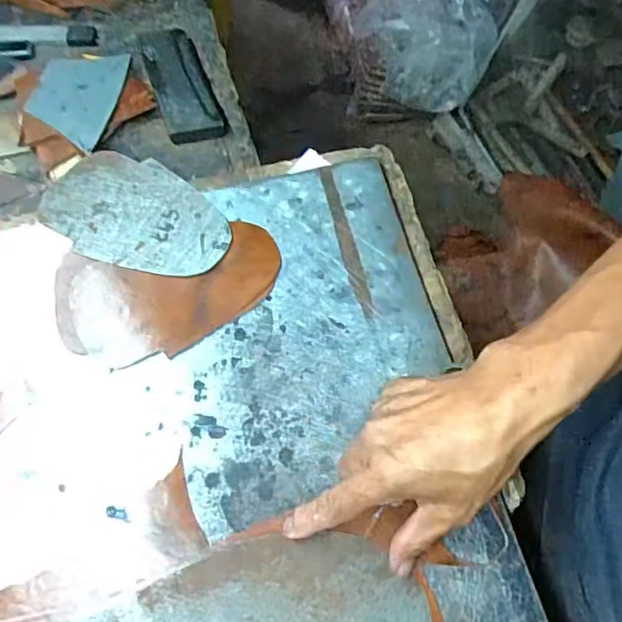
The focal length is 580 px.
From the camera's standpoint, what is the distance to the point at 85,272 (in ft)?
1.49

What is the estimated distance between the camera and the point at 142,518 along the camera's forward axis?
1.245ft

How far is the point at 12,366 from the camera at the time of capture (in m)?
0.43

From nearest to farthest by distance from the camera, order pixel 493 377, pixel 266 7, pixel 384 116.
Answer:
pixel 493 377
pixel 384 116
pixel 266 7

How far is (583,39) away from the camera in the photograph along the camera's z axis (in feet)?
5.37

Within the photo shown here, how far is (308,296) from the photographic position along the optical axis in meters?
0.45

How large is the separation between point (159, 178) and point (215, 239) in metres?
0.08

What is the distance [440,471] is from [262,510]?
0.13 metres

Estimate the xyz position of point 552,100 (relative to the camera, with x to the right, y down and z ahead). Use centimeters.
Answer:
(69.2, -60.4, 167.0)

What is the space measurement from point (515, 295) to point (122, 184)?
1231mm

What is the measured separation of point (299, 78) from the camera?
6.291 ft

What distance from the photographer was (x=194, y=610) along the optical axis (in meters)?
0.35

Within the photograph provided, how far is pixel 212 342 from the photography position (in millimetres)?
434

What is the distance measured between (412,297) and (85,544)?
0.28 meters

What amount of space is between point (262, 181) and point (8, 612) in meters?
0.35

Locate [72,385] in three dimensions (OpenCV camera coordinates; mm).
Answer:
(-172, 54, 420)

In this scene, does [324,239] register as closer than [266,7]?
Yes

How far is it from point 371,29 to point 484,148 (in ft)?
1.53

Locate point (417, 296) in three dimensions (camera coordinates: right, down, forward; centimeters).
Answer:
(8.3, -1.2, 45.2)

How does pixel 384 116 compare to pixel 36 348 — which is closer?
pixel 36 348

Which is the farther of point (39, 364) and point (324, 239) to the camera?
point (324, 239)

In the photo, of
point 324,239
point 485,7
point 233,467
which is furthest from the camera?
point 485,7

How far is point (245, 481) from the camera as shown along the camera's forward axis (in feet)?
1.29
